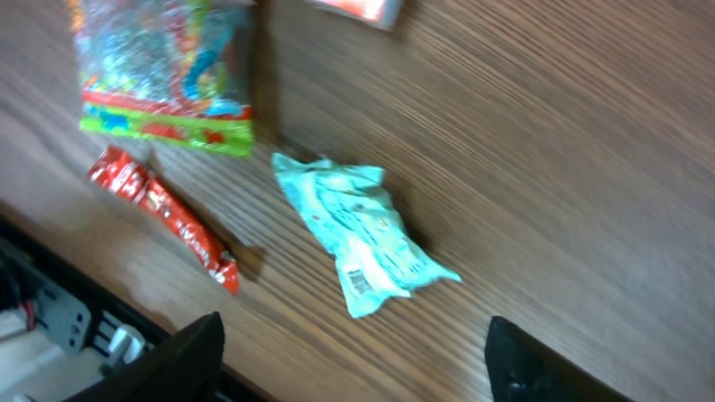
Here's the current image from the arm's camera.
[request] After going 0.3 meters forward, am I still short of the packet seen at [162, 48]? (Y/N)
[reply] N
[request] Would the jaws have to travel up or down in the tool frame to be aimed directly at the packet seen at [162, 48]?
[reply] You'd move up.
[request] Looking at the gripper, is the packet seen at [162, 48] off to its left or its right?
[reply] Left, as far as I can tell.
